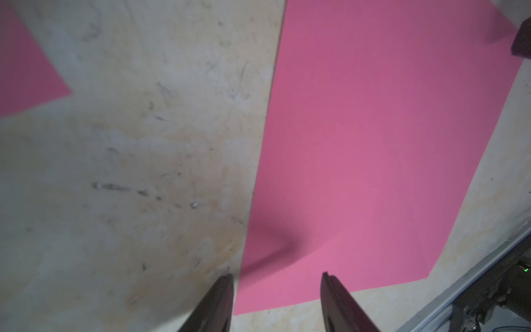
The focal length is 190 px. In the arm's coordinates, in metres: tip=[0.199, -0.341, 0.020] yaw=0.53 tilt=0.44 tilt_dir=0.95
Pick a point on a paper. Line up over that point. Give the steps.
Paper: at (393, 80)
Spot straight below the gripper: (266, 270)
Error right in the picture ≈ 0.070 m
Error up in the picture ≈ 0.091 m
Picture right, in the arm's axes = (cos(yaw), sin(yaw)) = (cos(0.53), sin(0.53)) = (0.863, 0.506)
Picture up, in the arm's axes = (-sin(yaw), cos(yaw)) = (-0.506, 0.863)
Move = error right · picture right + error up · picture up = 0.070 · (0.863, 0.506) + 0.091 · (-0.506, 0.863) = (0.014, 0.114) m
Goal = tip + move = (0.199, -0.341) + (0.014, 0.114) = (0.213, -0.227) m
Length of the move = √(0.014² + 0.114²) = 0.115 m
Lined up before moving (within 0.02 m)? 0.115 ≥ 0.02, so no
